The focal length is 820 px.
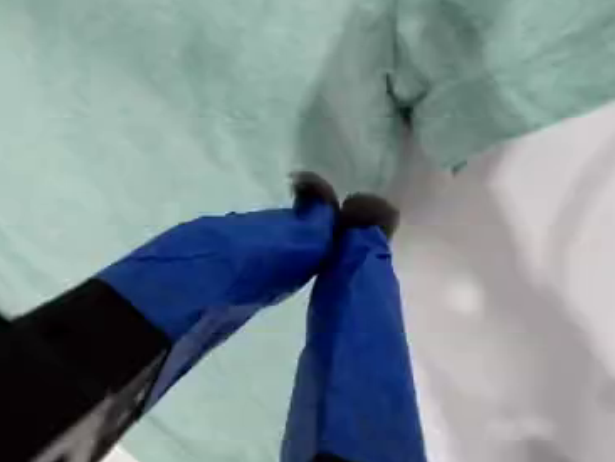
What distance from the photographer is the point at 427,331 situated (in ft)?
0.890

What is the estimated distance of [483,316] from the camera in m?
0.258

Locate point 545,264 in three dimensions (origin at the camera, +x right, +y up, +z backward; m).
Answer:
(0.070, -0.010, -0.242)

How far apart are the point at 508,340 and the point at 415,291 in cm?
3.3

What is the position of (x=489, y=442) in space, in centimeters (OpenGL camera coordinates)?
(6.1, -7.1, -27.2)

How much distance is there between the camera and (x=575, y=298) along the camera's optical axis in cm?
24.0

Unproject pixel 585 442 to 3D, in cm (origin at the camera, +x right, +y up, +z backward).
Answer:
(8.7, -6.6, -25.3)

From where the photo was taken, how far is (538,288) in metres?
0.245

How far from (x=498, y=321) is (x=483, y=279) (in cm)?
1.5

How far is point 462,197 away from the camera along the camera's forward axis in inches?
9.75

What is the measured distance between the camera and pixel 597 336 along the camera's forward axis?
0.789ft

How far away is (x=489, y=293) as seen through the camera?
0.254 metres

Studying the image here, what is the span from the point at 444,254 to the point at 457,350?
34 mm

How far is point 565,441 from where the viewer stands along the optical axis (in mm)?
256

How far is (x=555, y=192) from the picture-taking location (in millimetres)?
233
